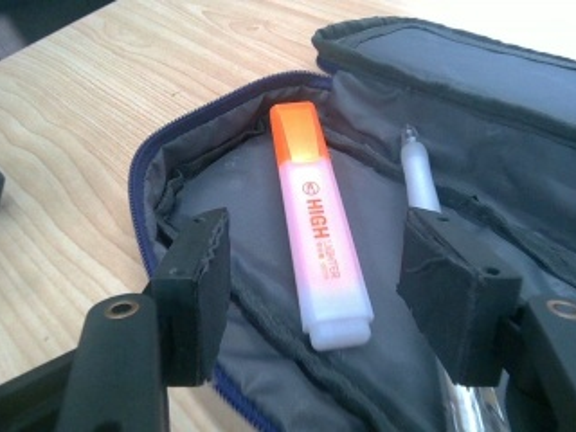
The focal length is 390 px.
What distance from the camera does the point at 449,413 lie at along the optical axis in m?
0.115

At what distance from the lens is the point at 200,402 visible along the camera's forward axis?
144 millimetres

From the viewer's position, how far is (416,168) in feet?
0.545

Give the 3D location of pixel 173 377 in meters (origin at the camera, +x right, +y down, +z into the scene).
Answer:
(-0.021, 0.030, 0.073)

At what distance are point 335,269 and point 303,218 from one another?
2.6 centimetres

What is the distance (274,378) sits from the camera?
0.397 feet

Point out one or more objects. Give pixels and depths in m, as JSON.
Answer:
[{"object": "open pencil case", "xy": [198, 170], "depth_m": 0.200}, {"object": "pale pen", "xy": [418, 177], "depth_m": 0.163}, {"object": "orange highlighter", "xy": [321, 224], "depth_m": 0.155}]

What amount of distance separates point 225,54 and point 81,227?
16.3cm

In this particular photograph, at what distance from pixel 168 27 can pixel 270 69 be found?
4.76 inches

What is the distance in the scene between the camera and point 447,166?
17.9cm

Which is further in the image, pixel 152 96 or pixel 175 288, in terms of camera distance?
pixel 152 96

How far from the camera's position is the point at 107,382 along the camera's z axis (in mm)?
51

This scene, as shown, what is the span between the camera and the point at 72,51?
0.325 m

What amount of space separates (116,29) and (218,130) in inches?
8.70

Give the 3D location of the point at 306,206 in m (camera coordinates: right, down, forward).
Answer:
(0.008, -0.004, 0.161)

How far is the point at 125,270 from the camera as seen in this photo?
0.605ft

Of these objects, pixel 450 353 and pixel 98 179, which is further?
pixel 98 179

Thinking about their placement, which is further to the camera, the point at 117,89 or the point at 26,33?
the point at 26,33
